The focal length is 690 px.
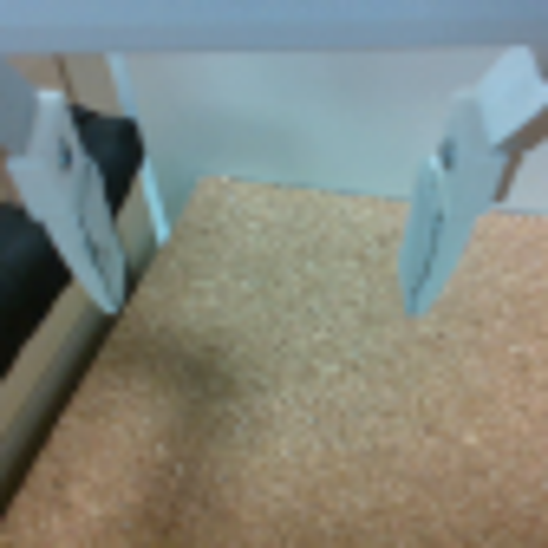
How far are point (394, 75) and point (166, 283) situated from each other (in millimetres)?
178

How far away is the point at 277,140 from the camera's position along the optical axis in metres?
0.441

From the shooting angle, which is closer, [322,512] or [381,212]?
[322,512]

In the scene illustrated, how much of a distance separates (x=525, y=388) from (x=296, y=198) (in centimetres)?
18.8

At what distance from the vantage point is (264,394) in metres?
0.349

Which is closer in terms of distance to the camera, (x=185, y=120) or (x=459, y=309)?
(x=459, y=309)

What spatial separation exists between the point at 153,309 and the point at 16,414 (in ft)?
0.298

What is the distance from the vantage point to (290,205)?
1.466ft

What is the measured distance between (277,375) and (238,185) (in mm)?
158

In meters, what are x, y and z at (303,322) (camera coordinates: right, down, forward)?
(0.013, 0.027, 0.378)

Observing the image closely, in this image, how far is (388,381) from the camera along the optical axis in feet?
1.144

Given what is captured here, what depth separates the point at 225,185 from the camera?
1.524 ft

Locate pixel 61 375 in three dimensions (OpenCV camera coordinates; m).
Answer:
(-0.116, 0.053, 0.365)

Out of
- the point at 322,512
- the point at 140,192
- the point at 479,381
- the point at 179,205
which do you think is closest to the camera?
the point at 322,512

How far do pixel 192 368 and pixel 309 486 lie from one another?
0.091m

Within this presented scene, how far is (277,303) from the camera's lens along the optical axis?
0.389 metres

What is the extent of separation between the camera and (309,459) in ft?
1.056

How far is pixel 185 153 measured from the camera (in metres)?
0.468

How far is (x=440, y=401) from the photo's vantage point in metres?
0.338

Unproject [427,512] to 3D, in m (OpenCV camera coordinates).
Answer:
(0.064, 0.103, 0.300)

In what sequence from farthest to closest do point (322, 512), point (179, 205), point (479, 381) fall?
point (179, 205) → point (479, 381) → point (322, 512)

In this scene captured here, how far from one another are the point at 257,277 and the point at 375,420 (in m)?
0.116
